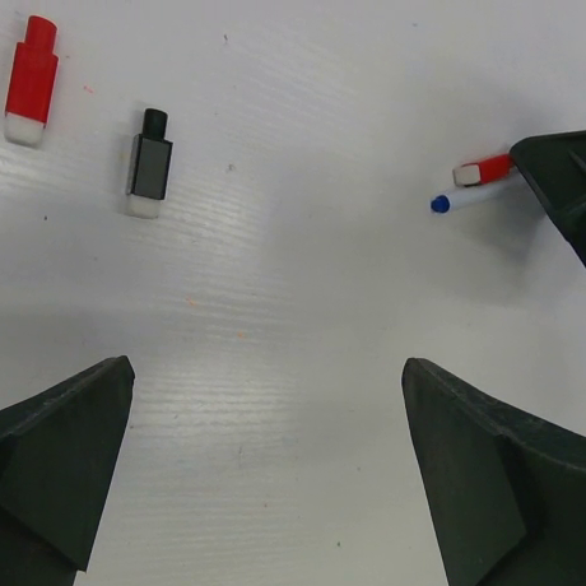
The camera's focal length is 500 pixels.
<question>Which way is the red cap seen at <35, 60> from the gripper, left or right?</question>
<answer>left</answer>
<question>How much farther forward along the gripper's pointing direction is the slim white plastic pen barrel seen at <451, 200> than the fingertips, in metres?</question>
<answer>0.139</answer>
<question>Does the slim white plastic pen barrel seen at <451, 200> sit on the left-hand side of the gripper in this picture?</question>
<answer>no</answer>
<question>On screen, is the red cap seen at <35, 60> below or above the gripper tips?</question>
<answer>above</answer>
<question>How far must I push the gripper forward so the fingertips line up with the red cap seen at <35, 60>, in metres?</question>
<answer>0.088</answer>
